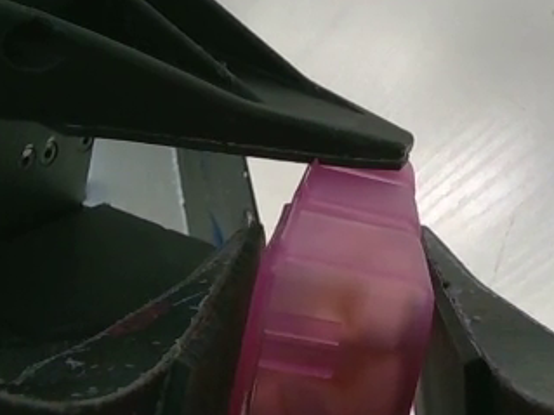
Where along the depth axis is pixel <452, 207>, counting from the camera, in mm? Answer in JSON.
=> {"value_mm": 252}
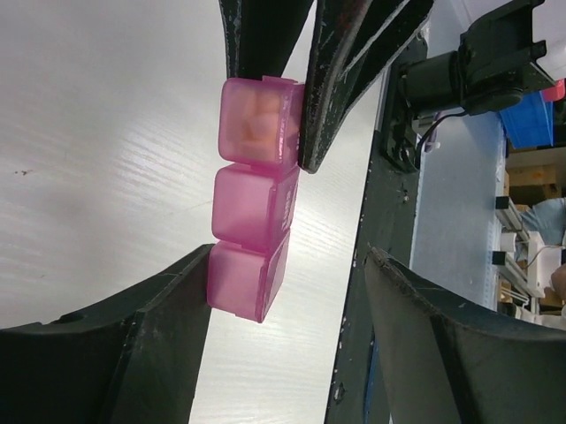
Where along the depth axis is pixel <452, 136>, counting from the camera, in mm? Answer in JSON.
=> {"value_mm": 559}
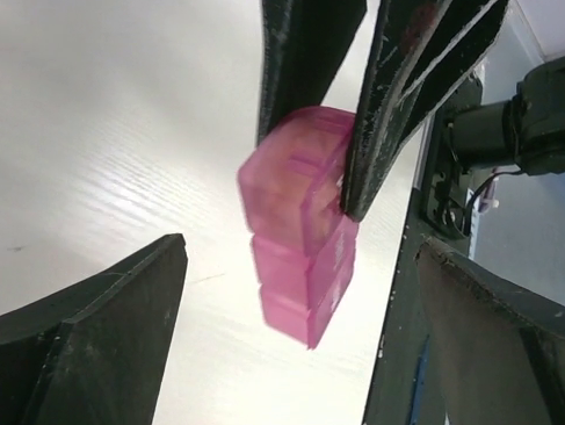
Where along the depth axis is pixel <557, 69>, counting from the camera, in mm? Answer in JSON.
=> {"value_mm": 360}
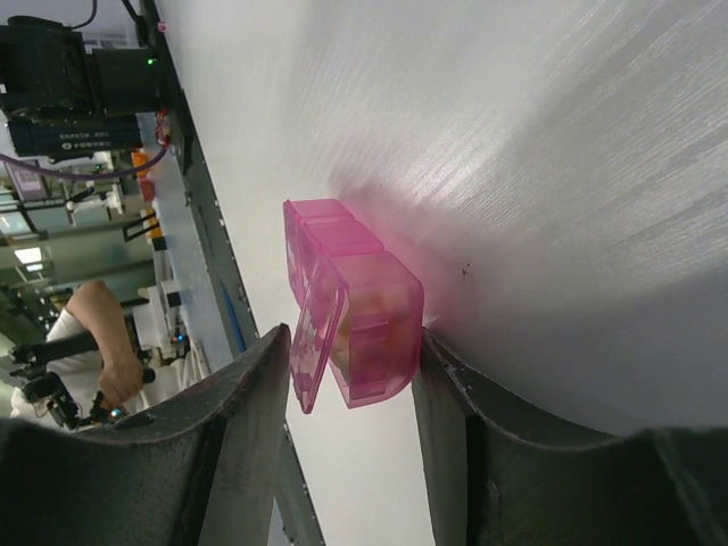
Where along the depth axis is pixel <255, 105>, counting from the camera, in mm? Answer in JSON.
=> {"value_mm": 249}
